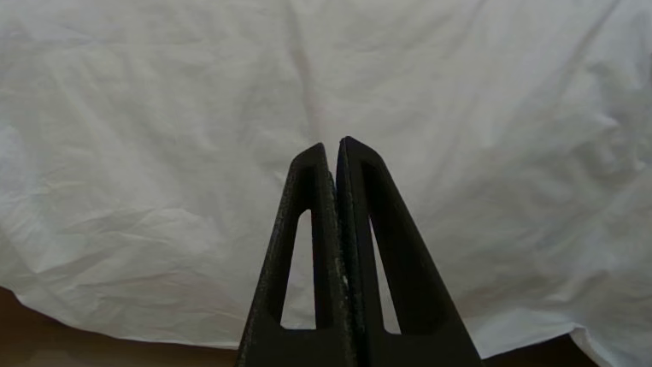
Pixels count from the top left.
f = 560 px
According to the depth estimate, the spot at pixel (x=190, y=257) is twenty-one inches from the camera.
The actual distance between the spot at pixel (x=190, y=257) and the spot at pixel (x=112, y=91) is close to seven inches.
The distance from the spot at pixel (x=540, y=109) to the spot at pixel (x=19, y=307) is thirty-five inches.
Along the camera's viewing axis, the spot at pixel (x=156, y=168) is twenty-one inches out.
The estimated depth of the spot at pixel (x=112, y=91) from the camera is twenty inches.
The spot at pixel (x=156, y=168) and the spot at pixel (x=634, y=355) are twenty inches apart.
